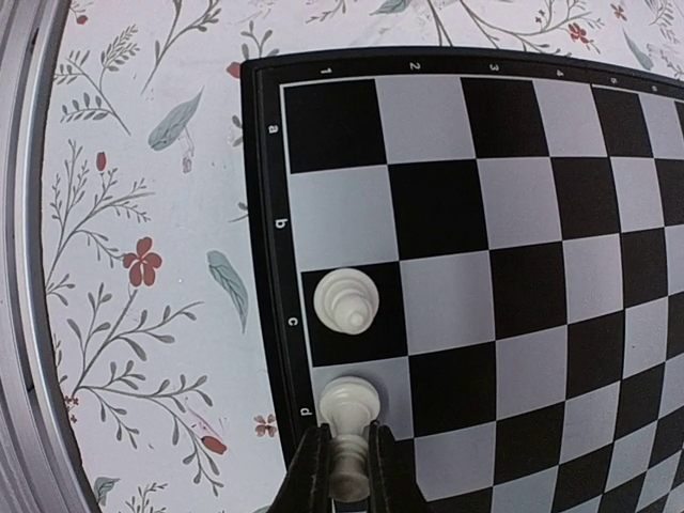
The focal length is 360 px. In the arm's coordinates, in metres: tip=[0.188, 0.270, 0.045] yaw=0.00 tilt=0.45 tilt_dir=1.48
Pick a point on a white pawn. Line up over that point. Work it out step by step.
White pawn: at (345, 296)
Where the gripper would land: (345, 410)
Error right in the picture ≈ 0.001 m
Error up in the picture ≈ 0.040 m
Picture right, in the arm's axes = (cos(yaw), sin(yaw)) = (cos(0.00), sin(0.00)) = (1.000, 0.000)
Picture up, in the arm's axes = (-sin(yaw), cos(yaw)) = (0.000, 1.000)
Move = error right · picture right + error up · picture up = 0.001 · (1.000, 0.000) + 0.040 · (0.000, 1.000) = (0.001, 0.040) m
Goal = tip + move = (0.188, 0.270) + (0.001, 0.040) = (0.189, 0.310) m
Length of the move = √(0.001² + 0.040²) = 0.040 m
Lined up before the move (within 0.02 m)? 0.040 ≥ 0.02, so no
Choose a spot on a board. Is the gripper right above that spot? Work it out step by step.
Board: at (502, 187)
Where the gripper would land: (345, 410)
Error right in the picture ≈ 0.057 m
Error up in the picture ≈ 0.074 m
Picture right, in the arm's axes = (cos(yaw), sin(yaw)) = (cos(0.00), sin(0.00)) = (1.000, 0.000)
Picture up, in the arm's axes = (-sin(yaw), cos(yaw)) = (0.000, 1.000)
Move = error right · picture right + error up · picture up = 0.057 · (1.000, 0.000) + 0.074 · (0.000, 1.000) = (0.057, 0.074) m
Goal = tip + move = (0.188, 0.270) + (0.057, 0.074) = (0.245, 0.344) m
Length of the move = √(0.057² + 0.074²) = 0.093 m
Lined up (within 0.02 m)? 0.093 ≥ 0.02, so no
